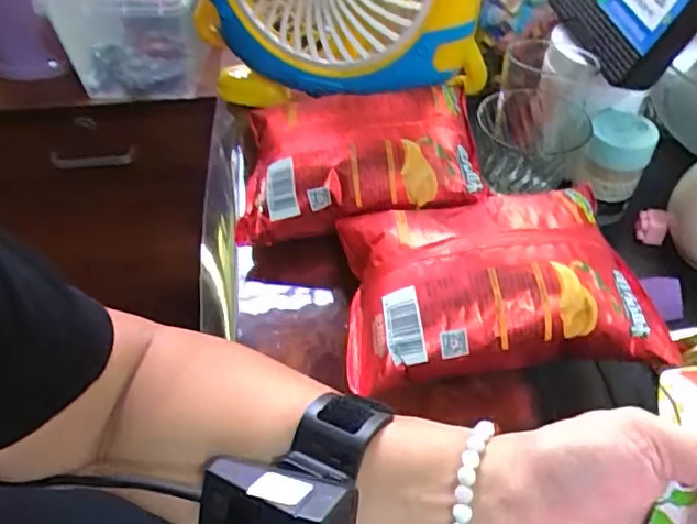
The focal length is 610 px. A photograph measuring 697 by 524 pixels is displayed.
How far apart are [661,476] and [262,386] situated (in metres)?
0.181

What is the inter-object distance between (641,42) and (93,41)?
567mm

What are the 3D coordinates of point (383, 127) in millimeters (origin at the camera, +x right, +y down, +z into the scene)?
(25, -95, 433)

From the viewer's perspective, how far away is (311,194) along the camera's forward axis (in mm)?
422

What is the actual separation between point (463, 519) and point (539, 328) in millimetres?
127

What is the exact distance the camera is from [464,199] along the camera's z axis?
425 mm

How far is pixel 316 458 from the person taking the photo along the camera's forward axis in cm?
27.7

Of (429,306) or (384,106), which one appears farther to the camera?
(384,106)

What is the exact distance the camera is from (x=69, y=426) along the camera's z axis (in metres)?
0.290

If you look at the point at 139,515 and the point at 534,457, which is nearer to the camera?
the point at 534,457

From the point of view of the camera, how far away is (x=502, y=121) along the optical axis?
49.7cm

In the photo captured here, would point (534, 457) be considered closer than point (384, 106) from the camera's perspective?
Yes

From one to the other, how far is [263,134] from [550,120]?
228mm

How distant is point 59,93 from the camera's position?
688mm

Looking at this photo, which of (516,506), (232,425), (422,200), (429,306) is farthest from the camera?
(422,200)

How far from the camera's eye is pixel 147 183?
0.817 m

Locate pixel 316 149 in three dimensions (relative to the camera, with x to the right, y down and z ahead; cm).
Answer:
(-2.3, -8.1, 43.8)

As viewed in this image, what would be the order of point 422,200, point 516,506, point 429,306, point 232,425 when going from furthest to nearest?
point 422,200, point 429,306, point 232,425, point 516,506

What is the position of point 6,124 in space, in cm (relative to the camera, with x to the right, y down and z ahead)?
(-39.9, -15.9, 71.1)

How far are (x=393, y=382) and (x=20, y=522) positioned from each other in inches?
11.07

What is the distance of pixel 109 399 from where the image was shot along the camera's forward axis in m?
0.302

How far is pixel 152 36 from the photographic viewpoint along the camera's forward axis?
74.7 centimetres

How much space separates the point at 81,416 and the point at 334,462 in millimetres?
124
